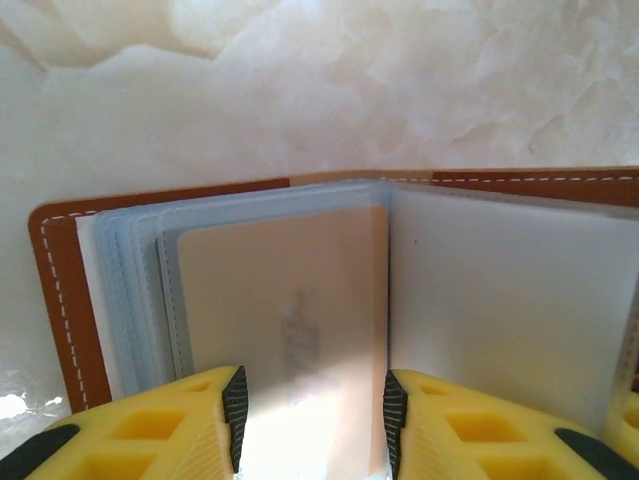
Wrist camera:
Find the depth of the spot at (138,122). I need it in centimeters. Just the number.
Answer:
8.7
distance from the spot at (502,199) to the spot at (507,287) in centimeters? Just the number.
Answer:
1.7
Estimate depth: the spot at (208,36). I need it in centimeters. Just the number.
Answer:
9.0
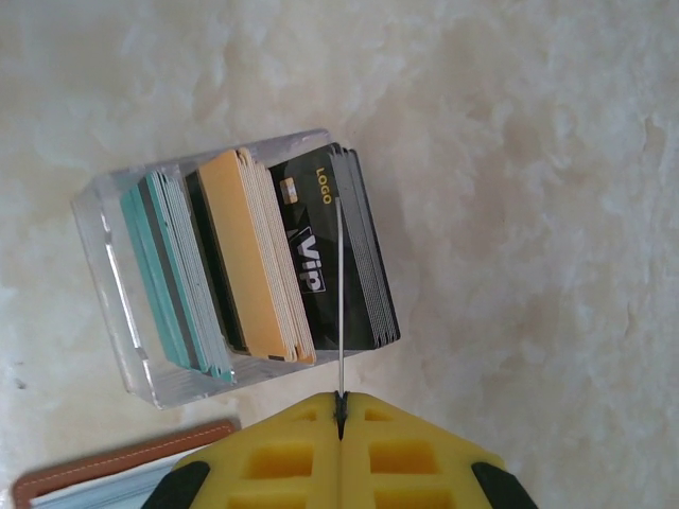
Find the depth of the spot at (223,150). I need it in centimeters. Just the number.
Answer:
23.0
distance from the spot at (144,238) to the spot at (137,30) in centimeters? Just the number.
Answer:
11.4
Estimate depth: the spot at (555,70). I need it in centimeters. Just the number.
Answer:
31.3
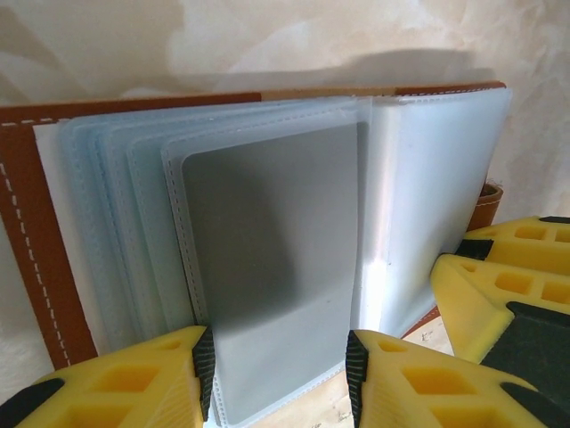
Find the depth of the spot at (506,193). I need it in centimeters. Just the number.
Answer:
16.7
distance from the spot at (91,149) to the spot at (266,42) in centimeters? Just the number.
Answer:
4.9
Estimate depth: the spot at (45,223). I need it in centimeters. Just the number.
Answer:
7.4
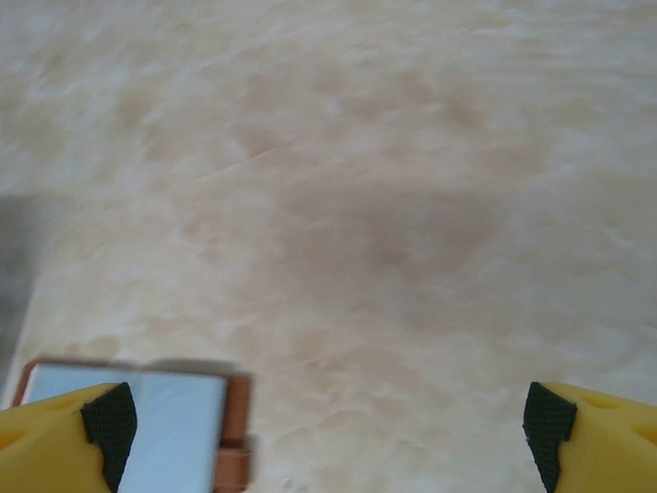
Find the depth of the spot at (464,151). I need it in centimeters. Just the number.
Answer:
30.3
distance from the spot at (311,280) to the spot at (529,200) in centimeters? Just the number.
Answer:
16.2
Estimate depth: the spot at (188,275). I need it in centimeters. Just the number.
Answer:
29.0
